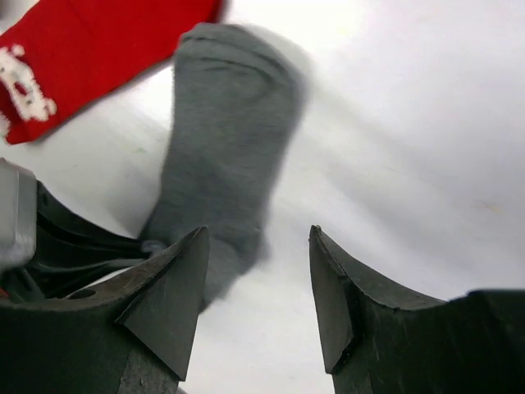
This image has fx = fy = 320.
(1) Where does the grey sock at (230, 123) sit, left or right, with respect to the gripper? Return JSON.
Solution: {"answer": "left"}
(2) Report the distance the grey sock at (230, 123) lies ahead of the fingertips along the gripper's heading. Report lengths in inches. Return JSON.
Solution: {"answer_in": 4.1}
